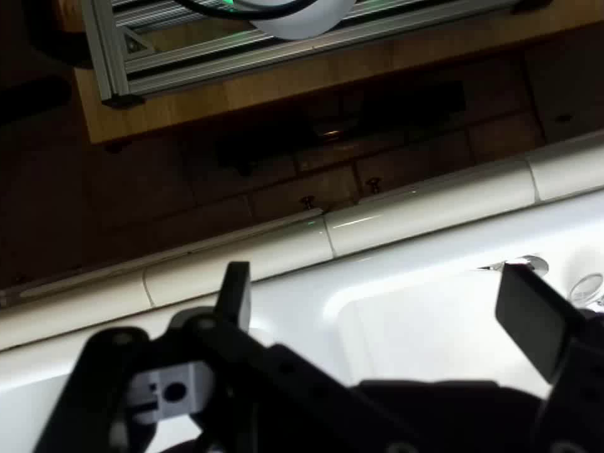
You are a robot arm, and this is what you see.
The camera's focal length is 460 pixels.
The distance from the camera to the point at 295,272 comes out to 0.37 m.
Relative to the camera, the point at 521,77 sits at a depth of 1.24 m.
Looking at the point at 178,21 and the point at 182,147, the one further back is the point at 182,147.
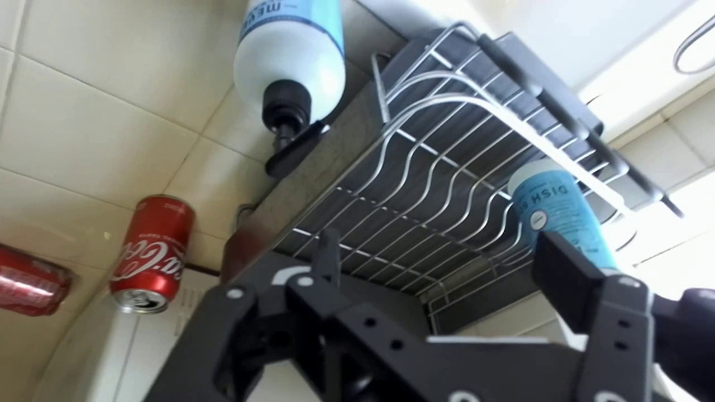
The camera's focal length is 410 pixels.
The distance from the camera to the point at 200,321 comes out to 0.10 m.
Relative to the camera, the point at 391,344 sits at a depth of 0.09 m.
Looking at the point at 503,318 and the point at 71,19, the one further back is the point at 503,318.
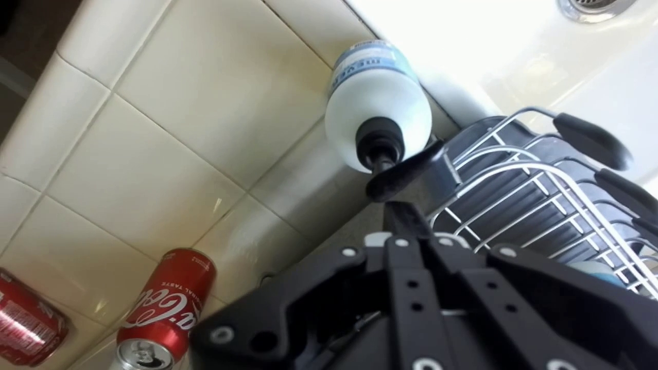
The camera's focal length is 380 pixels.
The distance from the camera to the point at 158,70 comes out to 0.33 m.
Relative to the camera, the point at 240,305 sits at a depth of 0.09 m.
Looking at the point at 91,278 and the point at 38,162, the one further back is the point at 91,278.
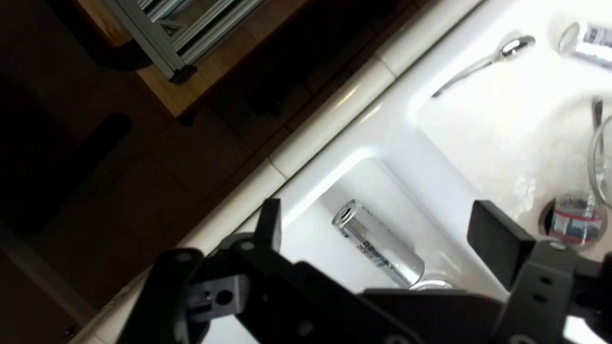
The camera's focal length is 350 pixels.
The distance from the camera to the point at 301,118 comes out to 1.31 m.
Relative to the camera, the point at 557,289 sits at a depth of 0.09 m.
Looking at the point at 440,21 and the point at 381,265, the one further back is the point at 381,265.
